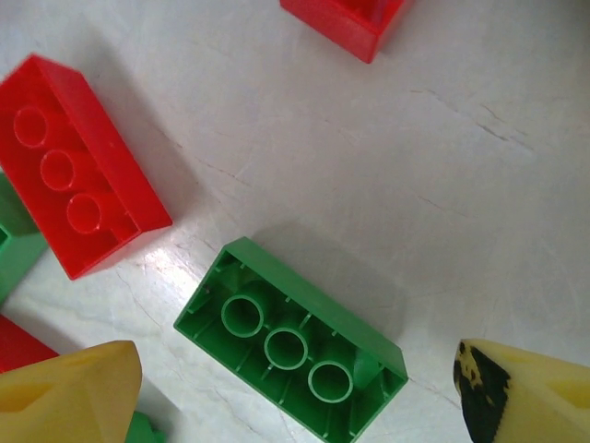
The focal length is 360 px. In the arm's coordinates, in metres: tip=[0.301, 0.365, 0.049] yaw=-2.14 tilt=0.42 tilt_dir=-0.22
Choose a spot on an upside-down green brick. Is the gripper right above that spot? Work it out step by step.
Upside-down green brick: pixel (289, 346)
Where the gripper would land: (303, 338)
Error right in the image ≈ -0.005 m
Error up in the image ≈ -0.005 m
Image right, in the arm's axes = (cos(yaw), sin(yaw)) = (cos(-2.14), sin(-2.14)) = (-0.539, -0.842)
Image up, in the arm's axes = (-sin(yaw), cos(yaw)) = (0.842, -0.539)
Move = error right × image right + error up × image up = -0.005 × (-0.539, -0.842) + (-0.005) × (0.842, -0.539) = (-0.002, 0.007) m
Target = tip + move = (0.301, 0.365) + (-0.002, 0.007) = (0.299, 0.372) m
Length of the move = √((-0.002)² + 0.007²) = 0.007 m
Lined up (within 0.02 m)? 0.007 < 0.02, so yes
